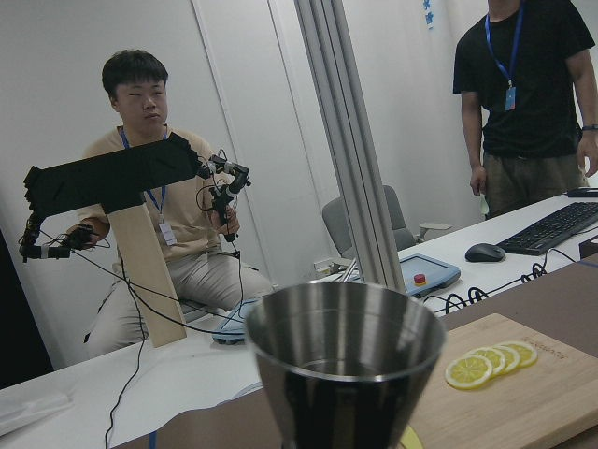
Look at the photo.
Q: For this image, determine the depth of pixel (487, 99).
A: Around 185 cm.
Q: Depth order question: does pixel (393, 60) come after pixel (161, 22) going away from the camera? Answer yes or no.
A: Yes.
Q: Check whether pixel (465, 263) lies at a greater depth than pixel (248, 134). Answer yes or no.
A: No.
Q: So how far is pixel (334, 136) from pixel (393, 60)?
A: About 243 cm, straight-line.
